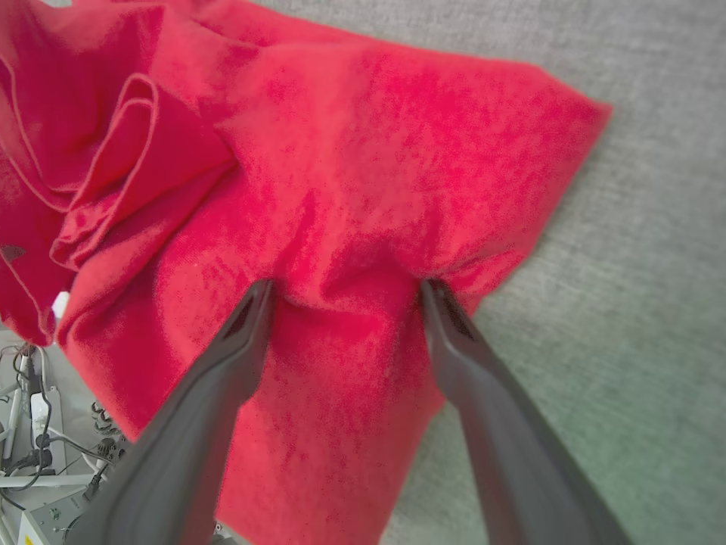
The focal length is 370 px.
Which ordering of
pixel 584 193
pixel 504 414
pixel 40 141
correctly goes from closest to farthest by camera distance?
pixel 504 414 < pixel 584 193 < pixel 40 141

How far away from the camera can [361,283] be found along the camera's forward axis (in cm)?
10.3

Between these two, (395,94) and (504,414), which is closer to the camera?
(504,414)

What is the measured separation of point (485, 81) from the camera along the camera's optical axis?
9.0cm

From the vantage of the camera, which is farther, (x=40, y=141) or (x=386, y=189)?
(x=40, y=141)

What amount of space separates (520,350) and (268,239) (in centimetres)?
7.6

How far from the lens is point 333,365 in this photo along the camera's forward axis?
109 millimetres

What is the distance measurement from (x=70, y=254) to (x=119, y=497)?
107 mm

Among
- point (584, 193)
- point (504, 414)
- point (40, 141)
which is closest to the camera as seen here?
point (504, 414)

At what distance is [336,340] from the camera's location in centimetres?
10.9

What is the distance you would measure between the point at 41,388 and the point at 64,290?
1110mm

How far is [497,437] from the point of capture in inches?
2.63

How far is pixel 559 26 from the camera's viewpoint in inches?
3.61

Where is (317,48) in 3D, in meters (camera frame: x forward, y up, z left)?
(0.102, 0.064, 0.013)

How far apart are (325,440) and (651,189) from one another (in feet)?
0.339

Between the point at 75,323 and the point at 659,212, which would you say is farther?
the point at 75,323

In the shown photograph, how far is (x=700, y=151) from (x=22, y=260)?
0.704ft

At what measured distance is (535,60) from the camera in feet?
0.309

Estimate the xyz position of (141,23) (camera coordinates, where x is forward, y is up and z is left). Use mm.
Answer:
(123, 89, 79)

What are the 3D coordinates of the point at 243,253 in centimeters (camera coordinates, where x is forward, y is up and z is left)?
(11.2, 0.6, 3.7)

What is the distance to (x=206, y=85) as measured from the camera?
0.367ft

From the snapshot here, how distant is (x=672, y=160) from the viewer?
3.23 inches

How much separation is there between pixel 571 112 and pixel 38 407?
1254 millimetres
